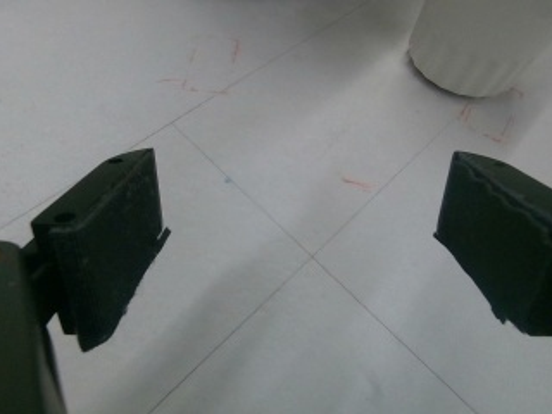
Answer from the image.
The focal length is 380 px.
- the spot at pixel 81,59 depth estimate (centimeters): 19.3
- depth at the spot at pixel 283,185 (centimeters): 16.6
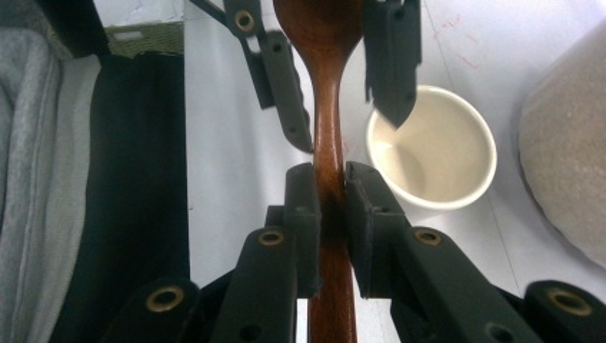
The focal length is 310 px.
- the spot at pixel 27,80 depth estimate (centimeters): 24.5
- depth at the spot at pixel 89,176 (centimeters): 25.6
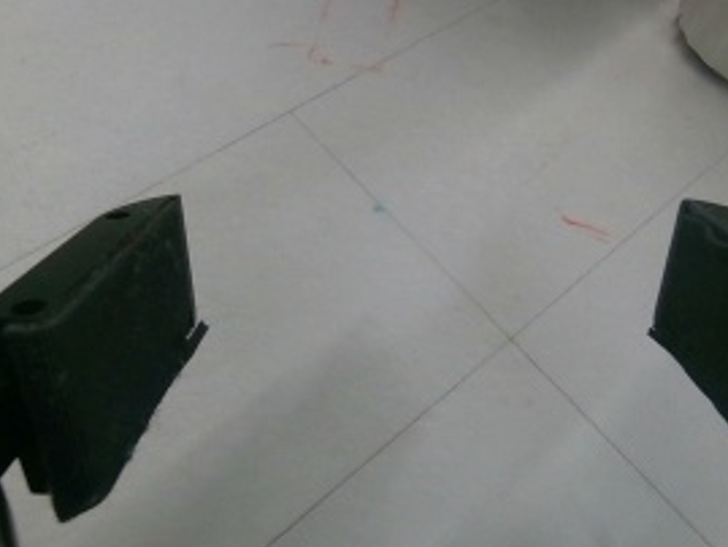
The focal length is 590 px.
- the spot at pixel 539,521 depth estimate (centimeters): 12.3
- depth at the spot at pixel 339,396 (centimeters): 13.5
